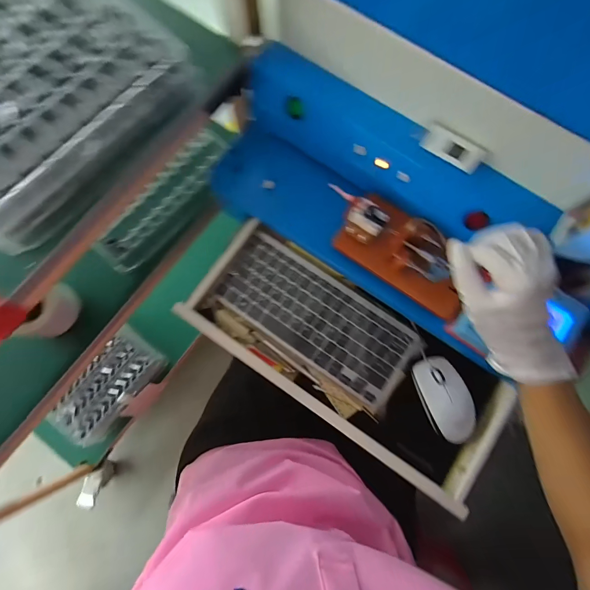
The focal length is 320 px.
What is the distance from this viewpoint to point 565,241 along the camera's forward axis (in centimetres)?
33.5

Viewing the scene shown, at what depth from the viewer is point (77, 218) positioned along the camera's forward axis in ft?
1.085

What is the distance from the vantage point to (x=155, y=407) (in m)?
0.976

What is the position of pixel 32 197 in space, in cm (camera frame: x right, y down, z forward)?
(-23.4, -8.7, 28.9)

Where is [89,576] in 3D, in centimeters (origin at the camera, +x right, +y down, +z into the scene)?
(-51.6, 70.7, 81.4)

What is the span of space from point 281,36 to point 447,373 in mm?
461

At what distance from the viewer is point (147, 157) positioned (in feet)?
1.167

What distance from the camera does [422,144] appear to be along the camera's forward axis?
0.351 m

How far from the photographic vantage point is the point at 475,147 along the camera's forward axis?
1.095ft

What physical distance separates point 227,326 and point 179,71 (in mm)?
300

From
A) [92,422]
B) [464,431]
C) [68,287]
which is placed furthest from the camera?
[92,422]

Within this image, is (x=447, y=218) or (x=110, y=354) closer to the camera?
(x=447, y=218)

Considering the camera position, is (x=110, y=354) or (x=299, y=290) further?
(x=110, y=354)

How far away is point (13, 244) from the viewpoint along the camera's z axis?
0.302 meters

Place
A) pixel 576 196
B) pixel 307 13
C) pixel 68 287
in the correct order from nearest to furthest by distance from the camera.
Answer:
1. pixel 576 196
2. pixel 307 13
3. pixel 68 287

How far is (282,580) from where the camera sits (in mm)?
208

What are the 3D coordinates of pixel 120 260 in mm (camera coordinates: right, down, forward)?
(-265, -53, 491)

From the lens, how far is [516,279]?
0.262 metres

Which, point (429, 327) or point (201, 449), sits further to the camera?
point (201, 449)

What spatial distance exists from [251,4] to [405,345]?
1.454 feet

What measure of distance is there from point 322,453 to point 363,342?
0.156 metres

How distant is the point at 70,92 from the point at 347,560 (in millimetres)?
459

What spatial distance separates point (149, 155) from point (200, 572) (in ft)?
1.235
